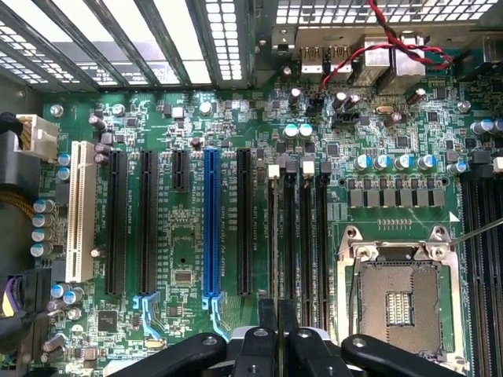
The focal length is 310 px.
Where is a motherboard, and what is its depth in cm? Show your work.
Location: (203, 203)
Edges: (52, 224), (462, 224)
Span in the image = 462 - 52 = 410 px
Physical span: about 26.4 cm
Depth = focal length * physical span / span in the image = 310 * 26.4 / 410 = 20.0 cm
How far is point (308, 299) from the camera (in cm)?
19.2
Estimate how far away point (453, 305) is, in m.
0.191
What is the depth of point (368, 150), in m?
0.202
